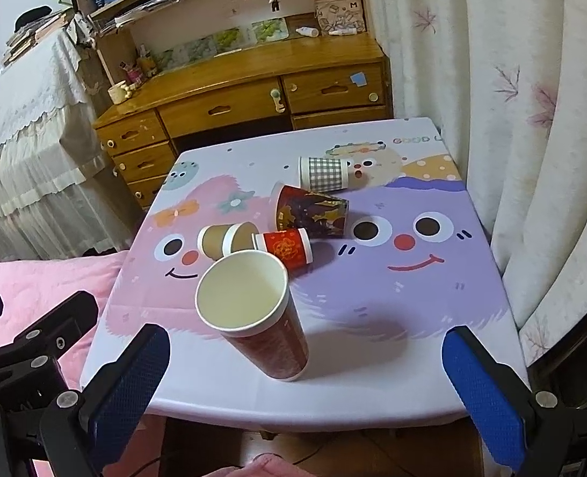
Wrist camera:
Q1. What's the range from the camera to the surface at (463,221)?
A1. Around 62.3 cm.

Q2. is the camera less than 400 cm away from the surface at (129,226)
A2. Yes

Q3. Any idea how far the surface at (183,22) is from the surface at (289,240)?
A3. Roughly 213.8 cm.

